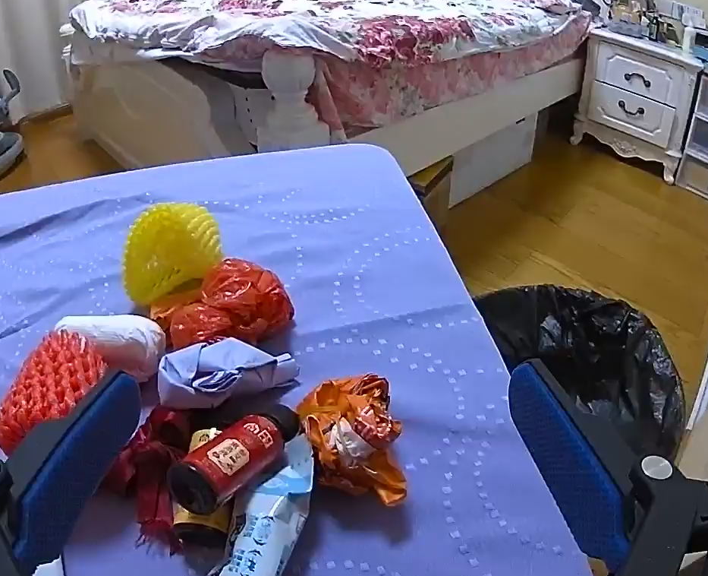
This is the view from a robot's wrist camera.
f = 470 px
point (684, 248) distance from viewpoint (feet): 4.3
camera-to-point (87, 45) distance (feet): 4.7
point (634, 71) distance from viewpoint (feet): 5.0
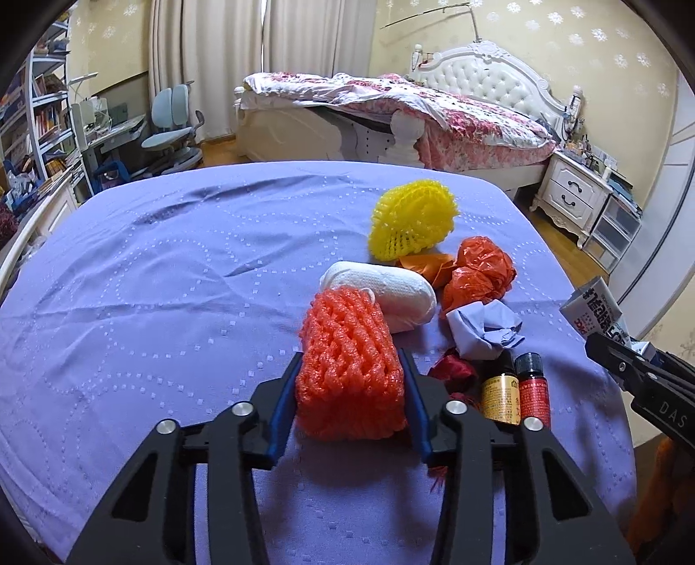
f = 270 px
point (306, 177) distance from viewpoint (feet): 1.0
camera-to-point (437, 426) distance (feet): 0.2
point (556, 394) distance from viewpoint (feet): 0.4
